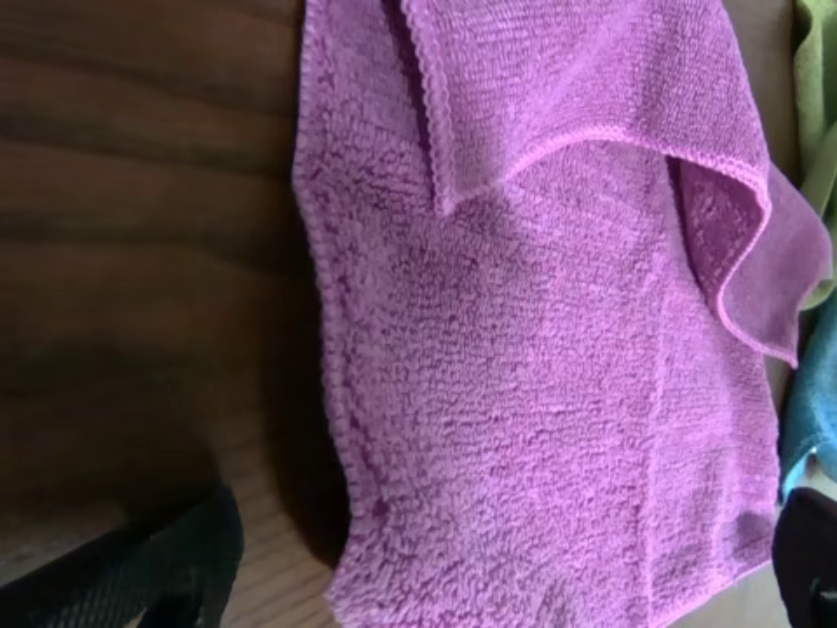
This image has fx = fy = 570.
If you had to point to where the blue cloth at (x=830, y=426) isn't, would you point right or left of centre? left
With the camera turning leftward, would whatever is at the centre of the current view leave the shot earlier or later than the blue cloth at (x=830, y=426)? later
